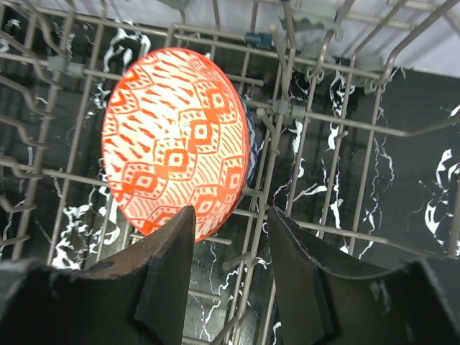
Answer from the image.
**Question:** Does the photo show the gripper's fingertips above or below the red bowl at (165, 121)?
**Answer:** below

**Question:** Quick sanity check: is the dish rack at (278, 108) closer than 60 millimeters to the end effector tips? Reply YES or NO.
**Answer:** NO

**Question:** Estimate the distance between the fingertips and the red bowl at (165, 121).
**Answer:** 92 millimeters

